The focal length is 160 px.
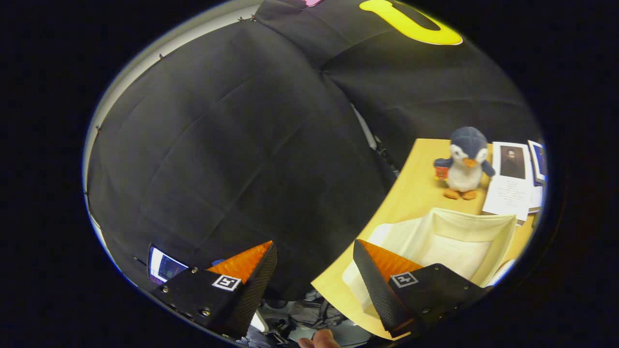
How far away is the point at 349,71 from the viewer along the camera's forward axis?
0.585m

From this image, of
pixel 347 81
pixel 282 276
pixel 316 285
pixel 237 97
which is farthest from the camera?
pixel 282 276

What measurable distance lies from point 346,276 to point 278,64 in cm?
102.4

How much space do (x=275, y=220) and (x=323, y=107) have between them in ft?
2.236

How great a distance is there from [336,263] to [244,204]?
1.505ft

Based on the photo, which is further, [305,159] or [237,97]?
[305,159]

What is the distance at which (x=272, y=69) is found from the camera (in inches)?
21.22

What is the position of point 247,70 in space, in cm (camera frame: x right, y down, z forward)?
(-29.9, -55.7, 48.6)

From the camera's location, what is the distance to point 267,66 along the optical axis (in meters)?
0.523

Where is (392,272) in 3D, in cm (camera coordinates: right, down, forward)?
(5.0, 6.8, 7.6)

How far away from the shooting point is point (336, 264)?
474 mm

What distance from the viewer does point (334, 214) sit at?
2.935 ft

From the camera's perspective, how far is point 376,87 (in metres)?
0.583

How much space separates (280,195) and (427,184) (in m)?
0.608

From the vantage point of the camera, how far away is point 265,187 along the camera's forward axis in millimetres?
667

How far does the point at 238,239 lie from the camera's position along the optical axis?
636 mm

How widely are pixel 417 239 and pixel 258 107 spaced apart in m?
0.722

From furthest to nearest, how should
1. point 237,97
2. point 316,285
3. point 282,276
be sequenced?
point 282,276, point 237,97, point 316,285

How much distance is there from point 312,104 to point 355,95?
261 millimetres

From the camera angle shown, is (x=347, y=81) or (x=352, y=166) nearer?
(x=347, y=81)

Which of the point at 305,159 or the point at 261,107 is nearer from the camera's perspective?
the point at 261,107

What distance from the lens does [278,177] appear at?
69.2 cm

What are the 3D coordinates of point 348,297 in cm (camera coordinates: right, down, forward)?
(9.9, 39.3, 33.3)
